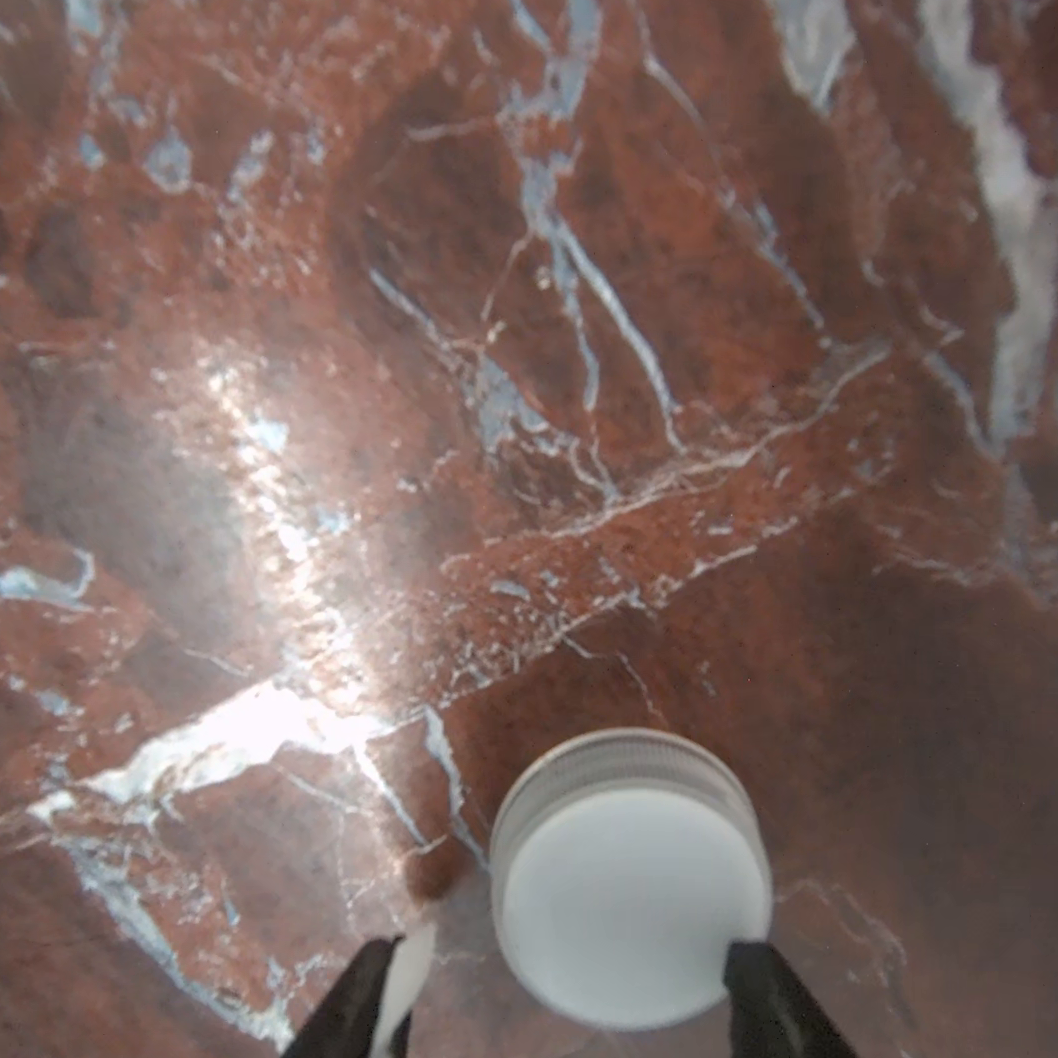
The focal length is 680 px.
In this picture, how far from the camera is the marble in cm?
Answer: 8.5 centimeters.
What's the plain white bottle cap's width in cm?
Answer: 3.7 centimeters.
